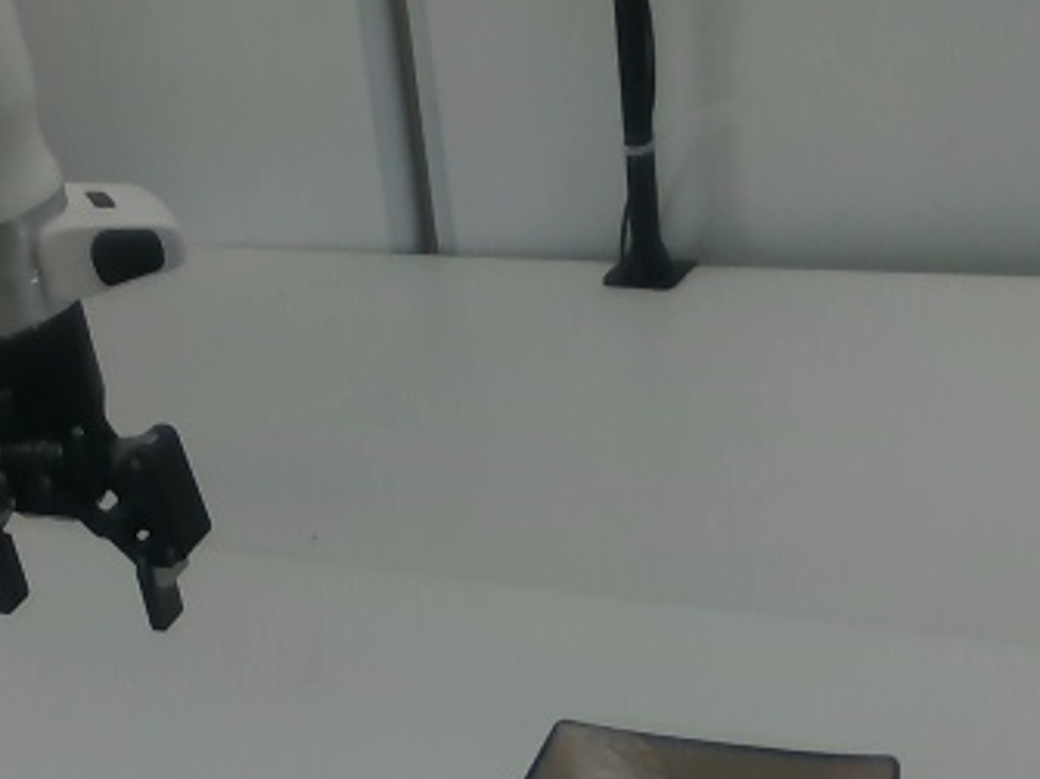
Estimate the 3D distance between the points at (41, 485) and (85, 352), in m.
0.067
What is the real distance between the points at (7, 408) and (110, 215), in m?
0.096
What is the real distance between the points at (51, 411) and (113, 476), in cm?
6.3
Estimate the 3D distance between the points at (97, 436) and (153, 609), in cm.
9.1
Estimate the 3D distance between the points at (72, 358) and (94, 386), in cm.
2.2
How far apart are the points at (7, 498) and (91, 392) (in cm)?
7.7
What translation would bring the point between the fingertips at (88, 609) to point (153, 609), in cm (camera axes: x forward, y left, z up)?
-3.4, -3.7, -0.1
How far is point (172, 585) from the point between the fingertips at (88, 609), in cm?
6.1
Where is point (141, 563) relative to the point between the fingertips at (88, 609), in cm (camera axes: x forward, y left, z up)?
-5.2, -3.4, 2.1
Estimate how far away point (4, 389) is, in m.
0.834
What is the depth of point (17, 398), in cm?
83.7
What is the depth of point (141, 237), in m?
0.827
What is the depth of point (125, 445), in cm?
86.4
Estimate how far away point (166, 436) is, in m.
0.867
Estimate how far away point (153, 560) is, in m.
0.890
